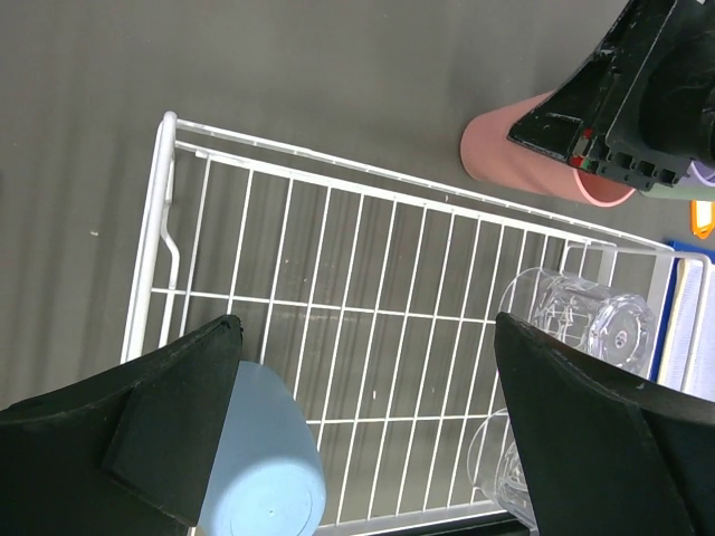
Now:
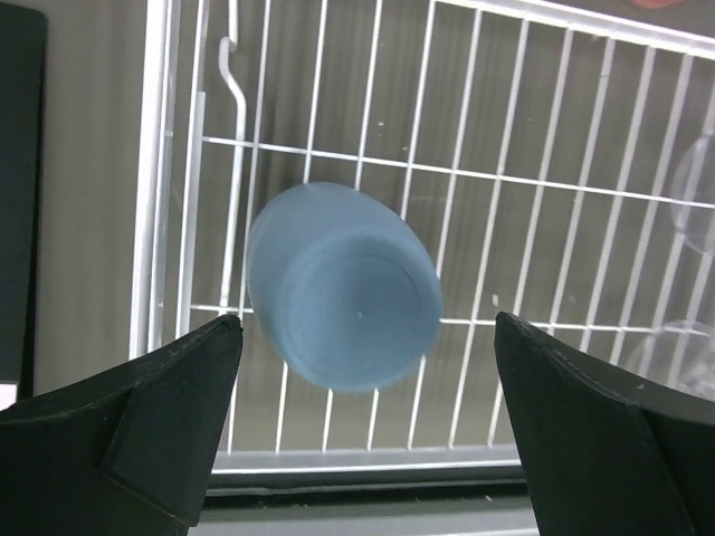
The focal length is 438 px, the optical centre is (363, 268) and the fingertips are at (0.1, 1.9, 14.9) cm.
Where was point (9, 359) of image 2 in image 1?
out of view
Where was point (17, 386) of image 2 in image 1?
out of view
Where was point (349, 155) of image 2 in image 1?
[263, 299]
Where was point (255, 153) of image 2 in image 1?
[186, 300]
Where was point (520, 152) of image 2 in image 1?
[392, 282]
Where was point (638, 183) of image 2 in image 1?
[474, 311]
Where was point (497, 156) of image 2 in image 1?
[375, 293]
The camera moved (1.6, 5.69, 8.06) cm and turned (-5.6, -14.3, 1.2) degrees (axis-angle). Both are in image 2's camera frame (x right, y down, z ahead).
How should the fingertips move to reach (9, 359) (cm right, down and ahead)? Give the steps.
Match in image 1: out of view, so can't triangulate
Depth ≈ 24.1 cm
Right of the camera ≈ -19.8 cm
Down from the camera ≈ 5.0 cm
Offset = (right, down, depth) − fingertips = (-19.8, 5.0, 24.1) − (0.1, 1.9, 14.9) = (-19.9, 3.1, 9.2) cm
Between the fingers? no
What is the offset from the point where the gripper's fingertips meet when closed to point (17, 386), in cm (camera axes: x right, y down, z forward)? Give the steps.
Match in image 1: out of view, so can't triangulate
Depth ≈ 24.6 cm
Right of the camera ≈ -19.7 cm
Down from the camera ≈ 6.7 cm
Offset = (right, down, depth) − fingertips = (-19.7, 6.7, 24.6) − (0.1, 1.9, 14.9) = (-19.8, 4.8, 9.7) cm
Between the fingers? no
